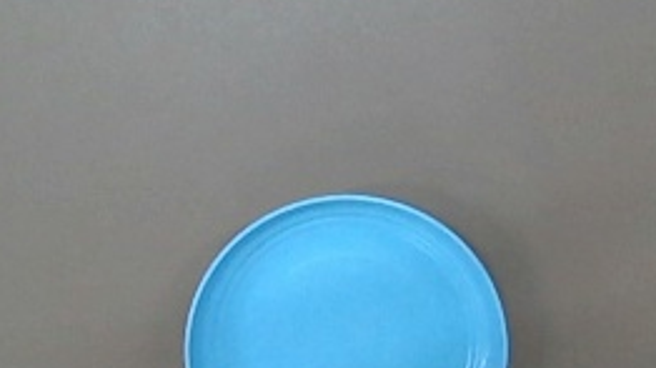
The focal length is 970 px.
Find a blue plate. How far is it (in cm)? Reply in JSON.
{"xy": [344, 329], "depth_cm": 61.2}
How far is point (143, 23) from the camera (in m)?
0.58
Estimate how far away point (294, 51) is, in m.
0.58
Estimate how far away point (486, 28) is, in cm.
58.3
